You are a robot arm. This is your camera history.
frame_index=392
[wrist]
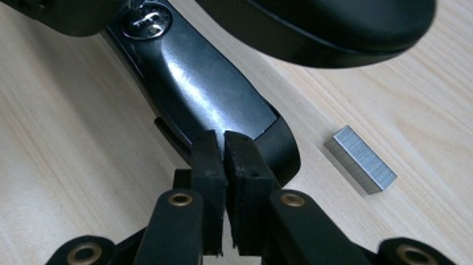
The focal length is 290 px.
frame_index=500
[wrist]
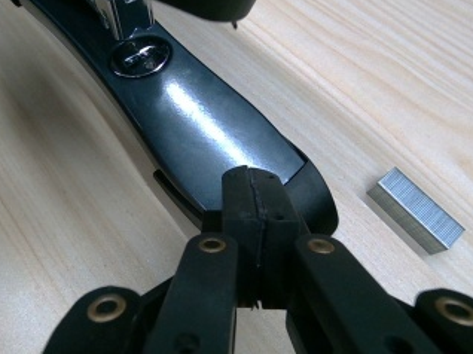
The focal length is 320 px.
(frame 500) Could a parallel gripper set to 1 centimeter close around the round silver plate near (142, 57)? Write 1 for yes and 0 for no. 0
